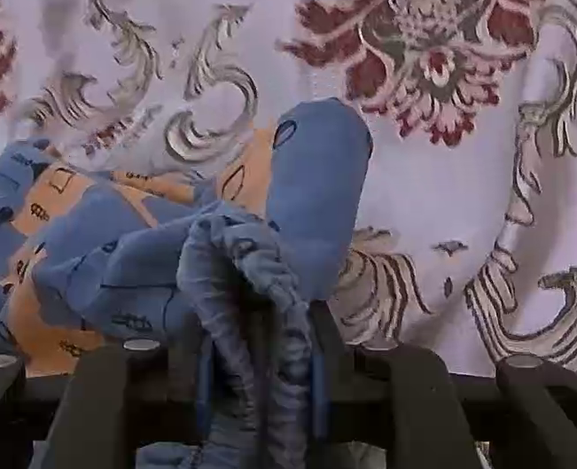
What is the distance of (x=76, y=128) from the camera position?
0.408 meters

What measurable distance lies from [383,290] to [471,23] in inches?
6.34

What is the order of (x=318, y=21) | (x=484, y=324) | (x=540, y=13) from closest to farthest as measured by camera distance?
(x=484, y=324) → (x=540, y=13) → (x=318, y=21)

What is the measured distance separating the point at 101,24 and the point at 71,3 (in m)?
0.029

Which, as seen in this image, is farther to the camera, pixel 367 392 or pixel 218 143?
pixel 218 143

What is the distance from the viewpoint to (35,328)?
0.191 m

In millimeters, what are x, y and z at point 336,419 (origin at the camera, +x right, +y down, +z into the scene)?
(7, 27, 93)

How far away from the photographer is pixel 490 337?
201 mm

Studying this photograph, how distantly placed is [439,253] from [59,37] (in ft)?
1.073

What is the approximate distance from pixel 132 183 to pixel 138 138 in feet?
0.371

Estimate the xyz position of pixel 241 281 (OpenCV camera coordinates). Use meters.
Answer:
(-0.009, 0.009, 0.126)

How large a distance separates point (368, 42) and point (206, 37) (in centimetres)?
13.2

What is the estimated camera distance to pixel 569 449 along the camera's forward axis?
0.224ft

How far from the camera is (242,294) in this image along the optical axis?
4.95 inches

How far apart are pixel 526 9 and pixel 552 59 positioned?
5.5 centimetres

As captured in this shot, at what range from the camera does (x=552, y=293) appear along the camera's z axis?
0.210m

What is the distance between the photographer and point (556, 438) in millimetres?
71

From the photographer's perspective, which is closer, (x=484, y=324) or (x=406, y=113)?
(x=484, y=324)

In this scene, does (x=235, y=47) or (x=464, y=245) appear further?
(x=235, y=47)

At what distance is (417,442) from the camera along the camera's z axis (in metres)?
0.072

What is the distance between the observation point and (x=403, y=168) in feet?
0.983

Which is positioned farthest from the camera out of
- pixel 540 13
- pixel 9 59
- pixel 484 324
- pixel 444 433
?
pixel 9 59

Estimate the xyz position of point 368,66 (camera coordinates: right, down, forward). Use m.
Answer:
(0.042, -0.088, 0.339)
